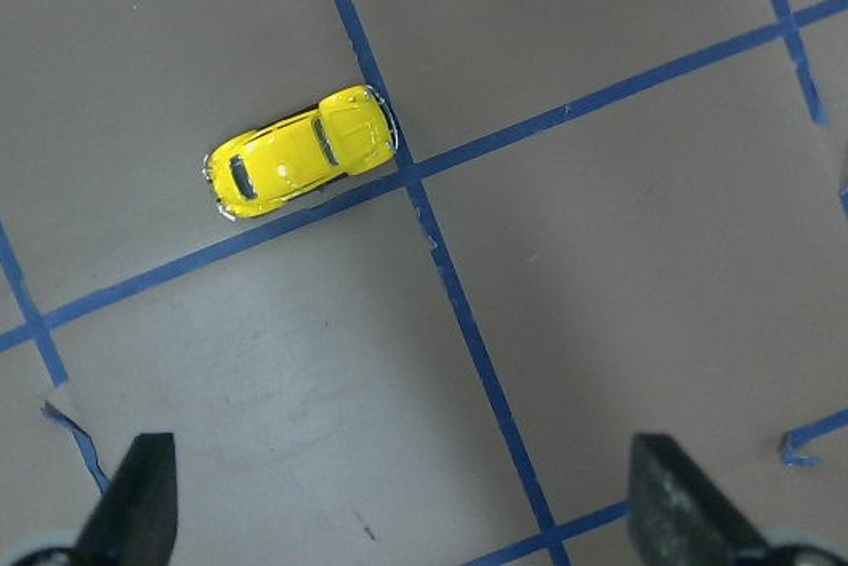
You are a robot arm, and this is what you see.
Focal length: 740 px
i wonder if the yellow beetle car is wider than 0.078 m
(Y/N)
N
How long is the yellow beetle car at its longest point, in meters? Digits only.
0.110
